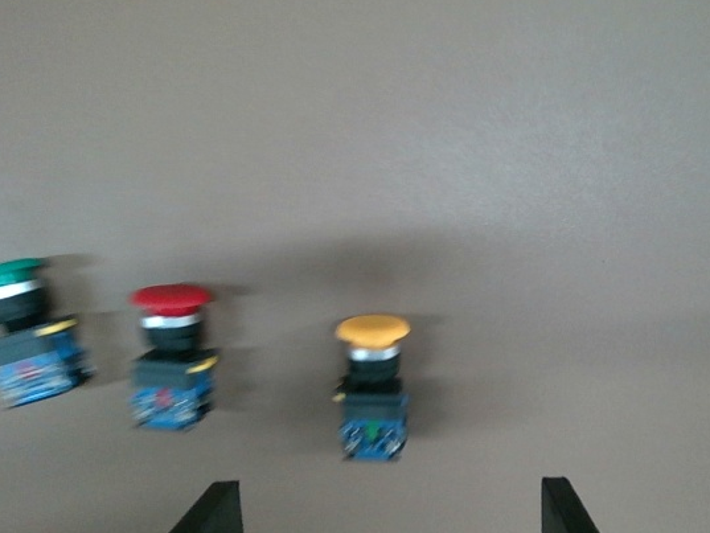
Compute the distance along the gripper's forward axis from the finger tips to the yellow button at pixel (372,380).
A. 20.2 cm
B. 12.1 cm
B
Estimate the left/right move needed to align the gripper with the yellow button at pixel (372,380).
1.7 cm left
